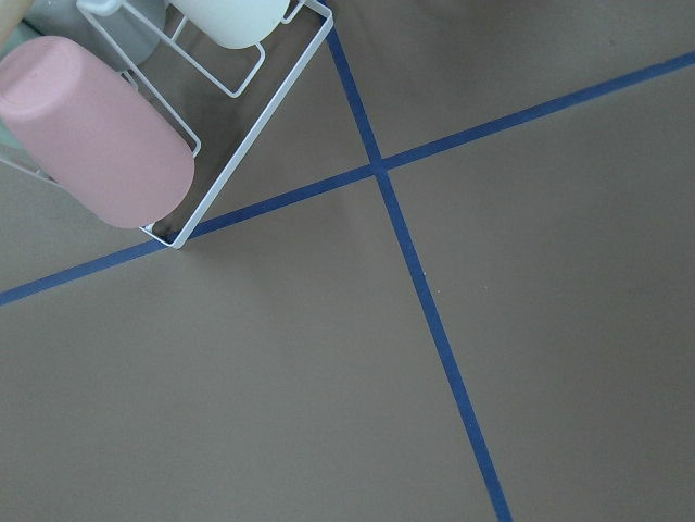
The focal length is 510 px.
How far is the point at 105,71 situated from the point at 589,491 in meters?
0.411

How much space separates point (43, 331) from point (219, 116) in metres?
0.220

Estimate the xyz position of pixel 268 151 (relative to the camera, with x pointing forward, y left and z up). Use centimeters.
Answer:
(40.3, 6.3, 9.0)

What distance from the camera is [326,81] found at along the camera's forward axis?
40.6 cm

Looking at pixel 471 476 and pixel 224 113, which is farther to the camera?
pixel 224 113

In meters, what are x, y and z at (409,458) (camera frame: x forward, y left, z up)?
(0.370, -0.045, -0.142)

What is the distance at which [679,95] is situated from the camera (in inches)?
15.19

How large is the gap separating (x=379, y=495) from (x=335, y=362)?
101 mm

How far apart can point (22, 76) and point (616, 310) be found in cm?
40.0

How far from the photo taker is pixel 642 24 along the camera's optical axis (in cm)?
39.4

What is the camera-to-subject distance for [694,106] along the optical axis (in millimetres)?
384

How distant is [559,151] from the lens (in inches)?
15.26

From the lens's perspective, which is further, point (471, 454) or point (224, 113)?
point (224, 113)

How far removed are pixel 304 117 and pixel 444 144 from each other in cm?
11.3

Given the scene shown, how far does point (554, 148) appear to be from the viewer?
0.388 meters

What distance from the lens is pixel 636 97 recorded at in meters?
0.388

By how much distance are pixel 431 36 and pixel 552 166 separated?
5.56 inches

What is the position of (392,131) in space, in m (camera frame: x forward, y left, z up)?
(0.398, -0.035, 0.105)

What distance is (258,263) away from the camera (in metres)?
0.394

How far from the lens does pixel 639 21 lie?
394mm

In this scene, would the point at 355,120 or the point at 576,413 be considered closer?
the point at 576,413
